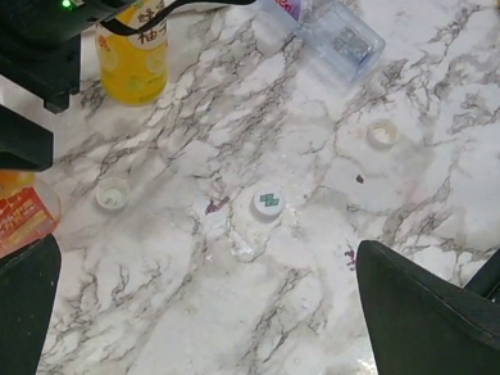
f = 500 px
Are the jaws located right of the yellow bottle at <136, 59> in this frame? Yes.
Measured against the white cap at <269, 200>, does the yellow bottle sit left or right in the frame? left
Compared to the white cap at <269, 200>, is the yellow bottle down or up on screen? up
